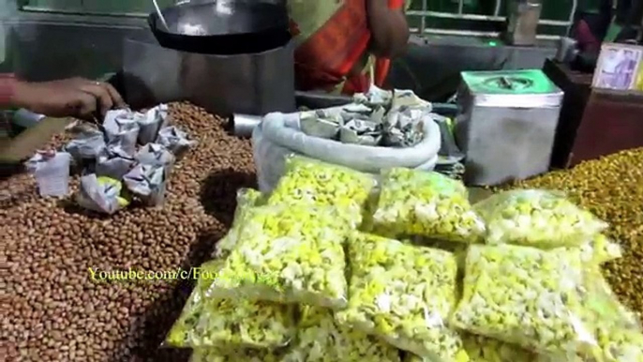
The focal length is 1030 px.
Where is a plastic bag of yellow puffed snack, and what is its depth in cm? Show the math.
Pixel: (526, 297)
Edge pixels: (464, 279), (590, 327)
Size in the image = √((590 − 464)² + (327 − 279)²) = 135 px
True size ≈ 19.4 cm
Distance from the camera = focal length × true size / size in the image = 1030 × 19.4 / 135 = 148.0 cm
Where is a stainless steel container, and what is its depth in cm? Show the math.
Pixel: (209, 79)
Edge pixels: (123, 69), (293, 86)
Size in the image = √((293 − 123)² + (86 − 69)²) = 171 px
True size ≈ 38.4 cm
Distance from the camera = focal length × true size / size in the image = 1030 × 38.4 / 171 = 231.3 cm
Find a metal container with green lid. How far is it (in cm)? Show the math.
Pixel: (506, 124)
Edge pixels: (492, 184), (519, 70)
Size in the image = √((519 − 492)² + (184 − 70)²) = 117 px
True size ≈ 23.1 cm
Distance from the camera = focal length × true size / size in the image = 1030 × 23.1 / 117 = 203.4 cm
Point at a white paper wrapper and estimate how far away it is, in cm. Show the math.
Pixel: (100, 194)
Edge pixels: (80, 188), (127, 203)
Size in the image = √((127 − 80)² + (203 − 188)²) = 49 px
True size ≈ 8.8 cm
Distance from the camera = focal length × true size / size in the image = 1030 × 8.8 / 49 = 185.0 cm
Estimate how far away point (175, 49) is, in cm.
230.2
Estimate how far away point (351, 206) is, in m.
1.633
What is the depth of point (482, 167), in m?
2.066
